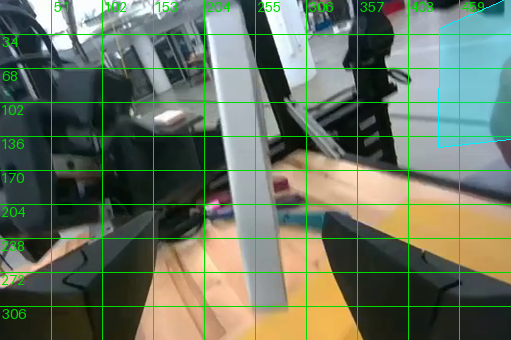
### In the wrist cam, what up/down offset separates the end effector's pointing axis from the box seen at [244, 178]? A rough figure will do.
Up by 0.02 meters

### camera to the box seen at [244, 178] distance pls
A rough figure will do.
0.09 meters

